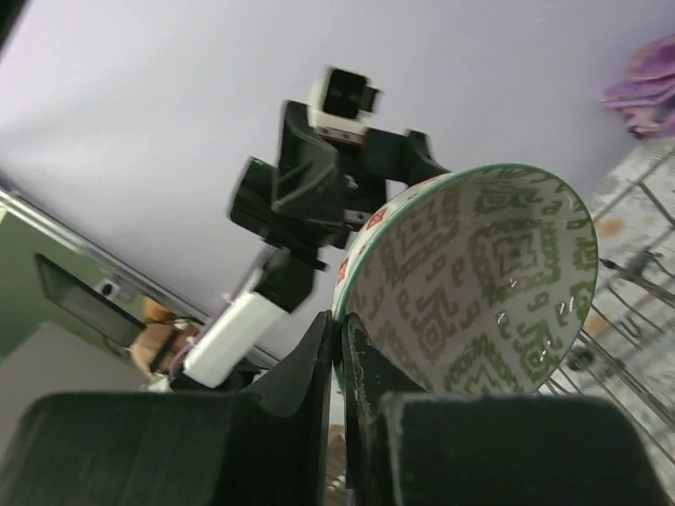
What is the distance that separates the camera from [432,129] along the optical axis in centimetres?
74.9

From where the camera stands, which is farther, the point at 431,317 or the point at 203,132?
the point at 203,132

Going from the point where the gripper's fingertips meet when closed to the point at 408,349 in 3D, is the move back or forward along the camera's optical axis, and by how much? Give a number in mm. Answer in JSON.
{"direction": "forward", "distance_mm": 44}

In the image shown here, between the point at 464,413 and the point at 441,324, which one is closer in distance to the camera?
the point at 464,413

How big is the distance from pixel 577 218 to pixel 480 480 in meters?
0.18

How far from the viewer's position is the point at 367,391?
0.07m

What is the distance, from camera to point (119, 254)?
87.6 centimetres

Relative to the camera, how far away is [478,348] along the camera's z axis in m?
0.20

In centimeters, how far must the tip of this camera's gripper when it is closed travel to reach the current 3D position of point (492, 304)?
9.6

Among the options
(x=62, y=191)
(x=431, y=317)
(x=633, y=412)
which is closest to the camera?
(x=431, y=317)

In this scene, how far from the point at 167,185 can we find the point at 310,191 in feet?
2.00

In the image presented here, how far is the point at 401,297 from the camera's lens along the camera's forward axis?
19.1cm

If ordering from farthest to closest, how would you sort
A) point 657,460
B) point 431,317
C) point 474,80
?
1. point 474,80
2. point 657,460
3. point 431,317

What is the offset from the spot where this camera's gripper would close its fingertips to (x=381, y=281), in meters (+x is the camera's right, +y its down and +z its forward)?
(0.018, -0.008, 0.031)

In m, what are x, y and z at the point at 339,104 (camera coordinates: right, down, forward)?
(-0.002, -0.143, 0.384)

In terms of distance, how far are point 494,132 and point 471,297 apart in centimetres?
63.8

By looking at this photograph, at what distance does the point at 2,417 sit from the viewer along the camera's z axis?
1280 mm

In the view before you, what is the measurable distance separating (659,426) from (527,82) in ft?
1.85

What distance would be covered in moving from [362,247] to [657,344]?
0.51m

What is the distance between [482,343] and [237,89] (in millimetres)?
673

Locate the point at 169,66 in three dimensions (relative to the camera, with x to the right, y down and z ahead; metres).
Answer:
(-0.300, -0.333, 0.713)

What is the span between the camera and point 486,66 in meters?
0.71

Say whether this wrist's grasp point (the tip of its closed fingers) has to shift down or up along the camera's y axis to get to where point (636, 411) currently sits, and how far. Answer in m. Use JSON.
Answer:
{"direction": "down", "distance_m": 0.155}

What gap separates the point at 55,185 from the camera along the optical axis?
2.657 feet

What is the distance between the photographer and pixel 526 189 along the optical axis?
171mm

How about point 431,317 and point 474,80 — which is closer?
point 431,317

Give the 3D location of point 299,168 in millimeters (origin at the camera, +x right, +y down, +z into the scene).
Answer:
(-33, -69, 318)
